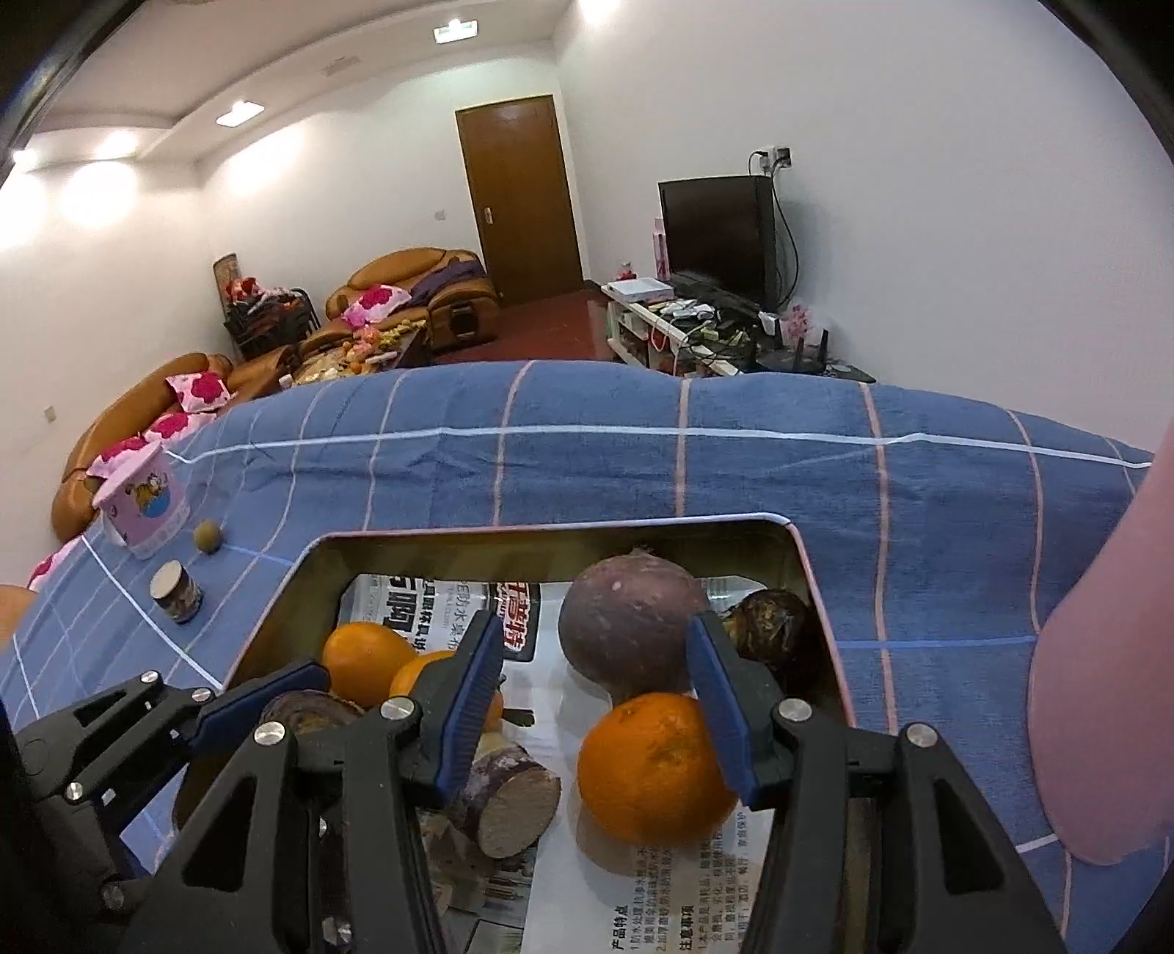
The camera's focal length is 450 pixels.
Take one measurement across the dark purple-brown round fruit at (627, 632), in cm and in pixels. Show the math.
Actual size ≈ 4.6 cm
Opposite edges: (611, 695), (649, 554)
Size in the image = √((649 − 611)² + (695 − 554)²) = 146 px
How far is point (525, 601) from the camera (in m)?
0.184
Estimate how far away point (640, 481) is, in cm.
19.5
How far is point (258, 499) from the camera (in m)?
0.285
